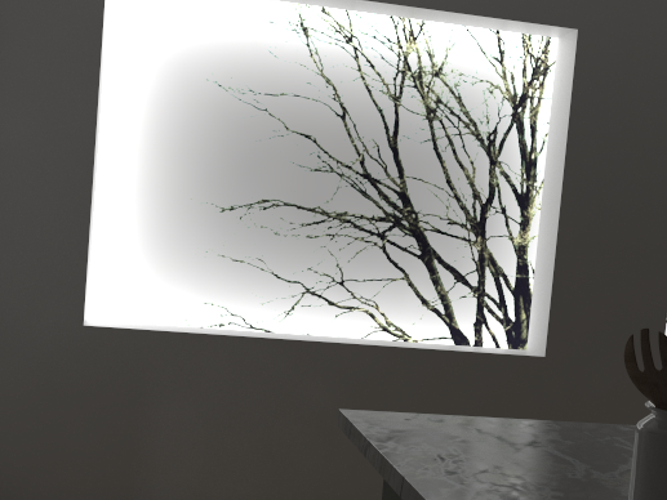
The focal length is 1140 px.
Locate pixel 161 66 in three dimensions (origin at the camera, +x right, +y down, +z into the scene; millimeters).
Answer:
(-660, -707, 4546)

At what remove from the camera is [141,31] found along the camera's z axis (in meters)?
4.53

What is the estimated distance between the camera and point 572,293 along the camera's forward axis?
440 centimetres

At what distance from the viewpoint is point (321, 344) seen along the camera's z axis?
4.26 meters

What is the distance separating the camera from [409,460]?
1933 mm

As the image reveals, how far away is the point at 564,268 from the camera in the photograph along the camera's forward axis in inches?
173

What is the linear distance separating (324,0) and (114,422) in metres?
1.73

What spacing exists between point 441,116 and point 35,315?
1795 mm

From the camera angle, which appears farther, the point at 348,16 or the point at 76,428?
the point at 348,16

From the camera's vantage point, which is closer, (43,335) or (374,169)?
(43,335)

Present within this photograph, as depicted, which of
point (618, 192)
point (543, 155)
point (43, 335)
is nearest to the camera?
point (43, 335)

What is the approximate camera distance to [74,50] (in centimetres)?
409

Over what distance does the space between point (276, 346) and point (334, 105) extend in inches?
41.2

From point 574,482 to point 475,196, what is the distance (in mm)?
2970

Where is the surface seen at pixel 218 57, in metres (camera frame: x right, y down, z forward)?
(-0.44, -0.75, 4.58)

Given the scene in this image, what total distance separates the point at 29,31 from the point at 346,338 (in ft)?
5.24

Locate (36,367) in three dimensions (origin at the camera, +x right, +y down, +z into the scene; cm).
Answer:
(-105, 42, 411)

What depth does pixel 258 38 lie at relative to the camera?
15.1 ft

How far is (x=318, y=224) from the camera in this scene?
4655 millimetres

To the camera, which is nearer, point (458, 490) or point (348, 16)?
point (458, 490)

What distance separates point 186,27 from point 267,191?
700mm

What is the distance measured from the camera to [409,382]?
432 centimetres

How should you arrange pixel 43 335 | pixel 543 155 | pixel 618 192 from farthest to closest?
1. pixel 543 155
2. pixel 618 192
3. pixel 43 335
